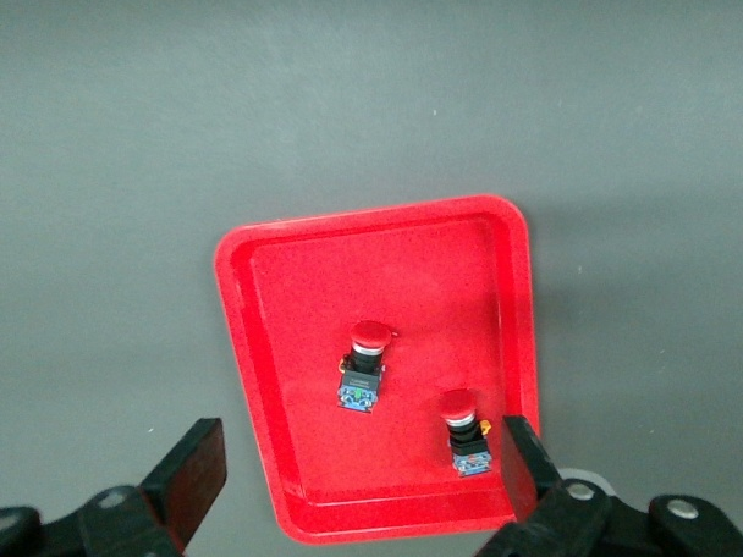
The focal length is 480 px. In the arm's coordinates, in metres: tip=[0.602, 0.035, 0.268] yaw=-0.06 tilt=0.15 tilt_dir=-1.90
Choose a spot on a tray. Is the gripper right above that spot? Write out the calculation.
Tray: at (257, 336)
Where the gripper would land: (395, 269)
Gap right in the picture ≈ -0.128 m
Gap up in the picture ≈ -0.060 m
Picture right, in the arm's axes = (cos(yaw), sin(yaw)) = (cos(-0.06), sin(-0.06)) = (0.998, -0.060)
Picture up, in the arm's axes = (-sin(yaw), cos(yaw)) = (0.060, 0.998)
Move = gap right * picture right + gap up * picture up = -0.128 * (0.998, -0.060) + (-0.060) * (0.060, 0.998) = (-0.131, -0.052) m
Goal = tip + move = (0.602, 0.035) + (-0.131, -0.052) = (0.471, -0.017) m
Distance to move = sqrt((-0.131)^2 + (-0.052)^2) = 0.141 m
Lined up (within 0.02 m)? 0.141 >= 0.02, so no
